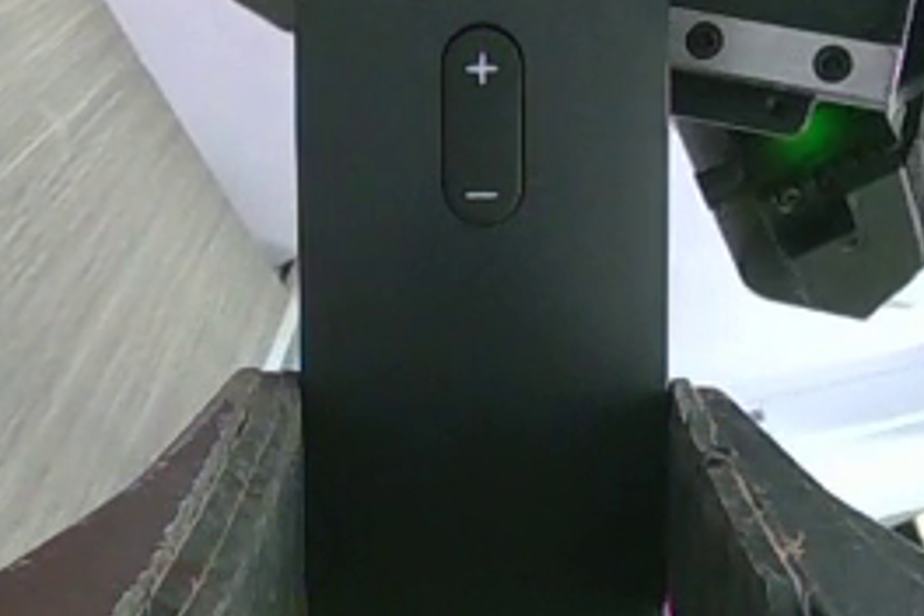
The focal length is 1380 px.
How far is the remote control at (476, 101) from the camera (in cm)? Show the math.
Real span ≈ 3.6 cm
Endpoints: (299, 101), (666, 101)
Apparent span = 666 - 299 = 367 px
Distance = focal length * real span / apparent span = 1380 * 3.6 / 367 = 13.5 cm
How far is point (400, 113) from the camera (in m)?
0.136
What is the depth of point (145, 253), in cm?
61.1
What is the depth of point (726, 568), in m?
0.100
